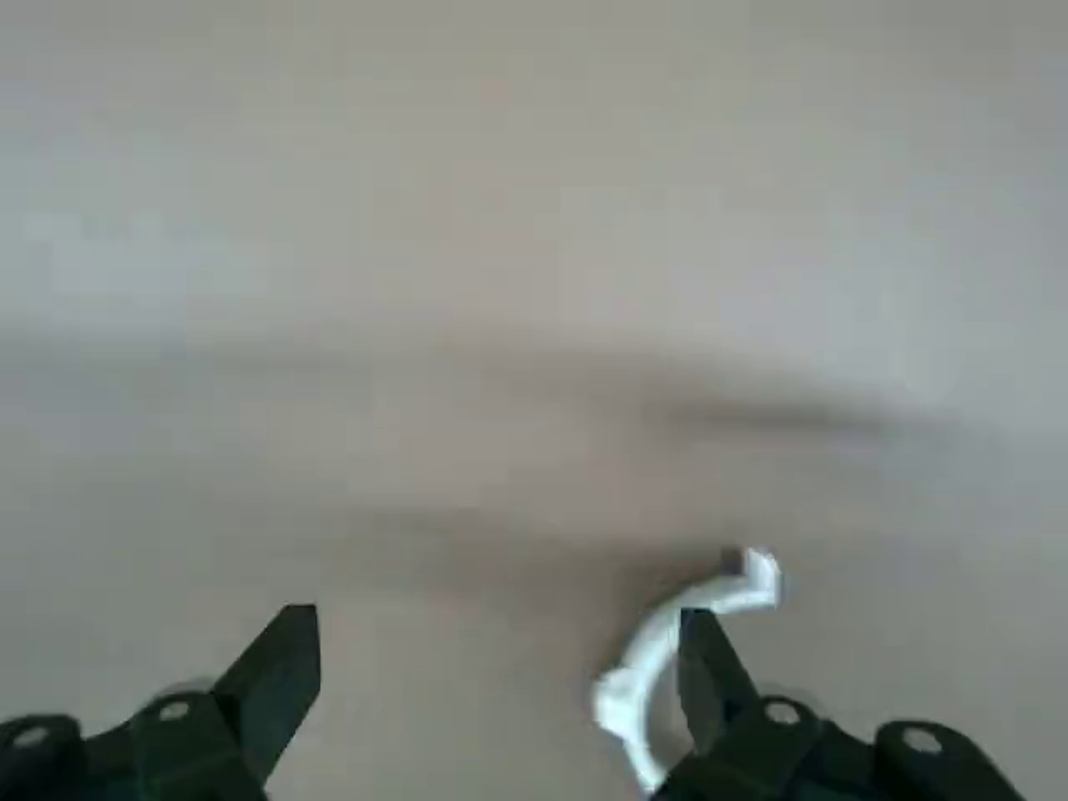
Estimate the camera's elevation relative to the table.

29.0 centimetres

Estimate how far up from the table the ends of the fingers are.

13.9 centimetres

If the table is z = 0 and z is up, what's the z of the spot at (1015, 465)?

0.0 centimetres

